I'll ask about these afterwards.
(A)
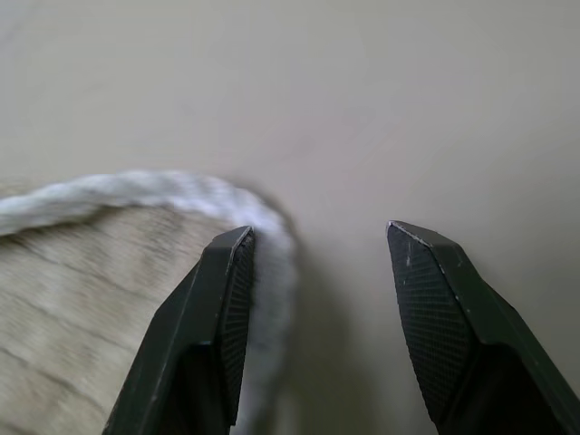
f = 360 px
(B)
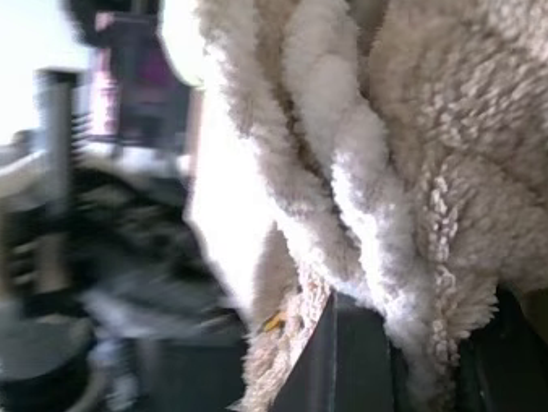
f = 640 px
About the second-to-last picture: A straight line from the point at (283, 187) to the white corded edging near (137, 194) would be 0.043 metres long.
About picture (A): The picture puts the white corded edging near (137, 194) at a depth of 0.105 metres.
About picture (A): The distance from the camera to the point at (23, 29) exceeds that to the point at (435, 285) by 0.087 metres.
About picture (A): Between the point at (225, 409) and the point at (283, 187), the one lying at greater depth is the point at (283, 187).
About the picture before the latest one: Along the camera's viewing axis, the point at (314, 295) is 0.094 metres out.
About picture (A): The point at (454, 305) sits 0.064 metres from the camera.
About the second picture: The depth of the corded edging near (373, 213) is 0.065 metres.
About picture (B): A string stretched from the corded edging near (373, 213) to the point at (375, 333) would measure 0.012 metres.
